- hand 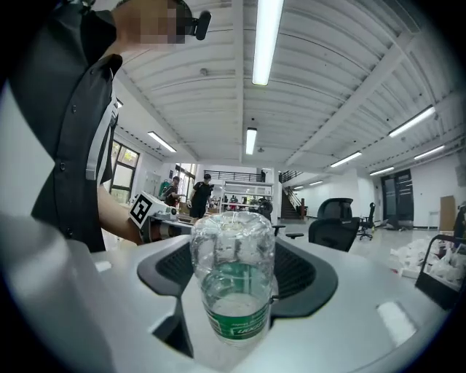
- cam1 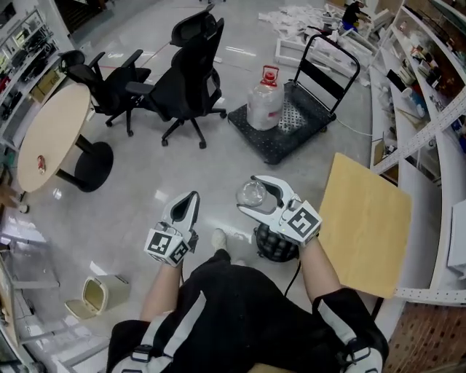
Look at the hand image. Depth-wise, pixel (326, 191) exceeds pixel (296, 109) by 2.48 m.
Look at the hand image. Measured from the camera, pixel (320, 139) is 2.15 m away.
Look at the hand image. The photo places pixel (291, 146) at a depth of 3.11 m.
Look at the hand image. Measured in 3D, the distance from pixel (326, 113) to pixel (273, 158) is 2.62 m.
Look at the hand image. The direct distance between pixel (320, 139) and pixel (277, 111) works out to 1.29 m.
